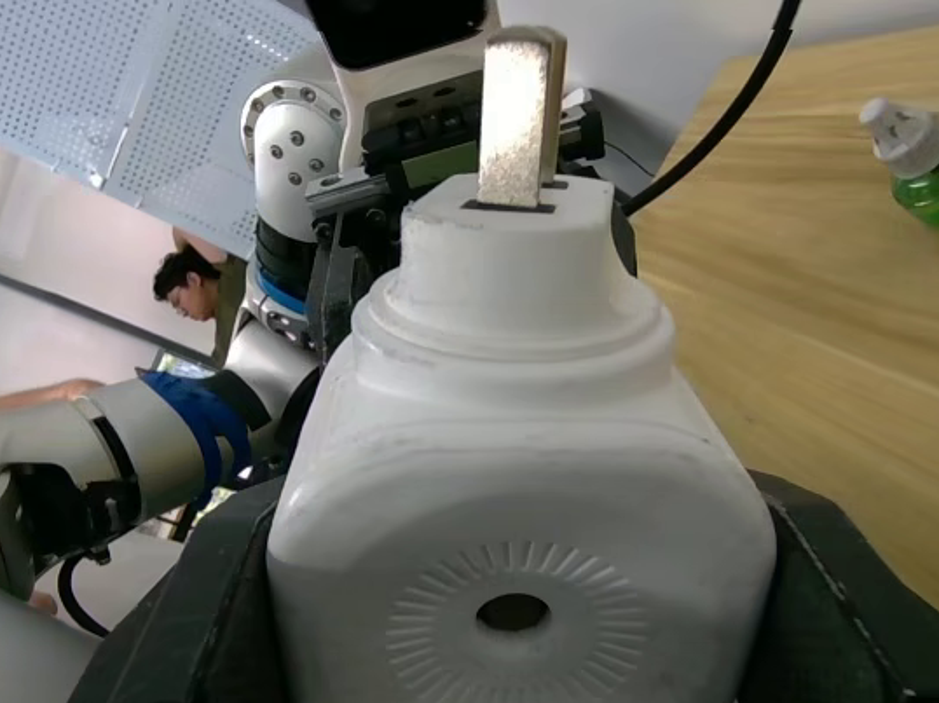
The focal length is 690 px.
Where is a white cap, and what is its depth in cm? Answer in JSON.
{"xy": [913, 140], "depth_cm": 32.0}
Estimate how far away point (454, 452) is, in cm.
6.5
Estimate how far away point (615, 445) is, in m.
0.066
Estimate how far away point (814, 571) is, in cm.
6.8
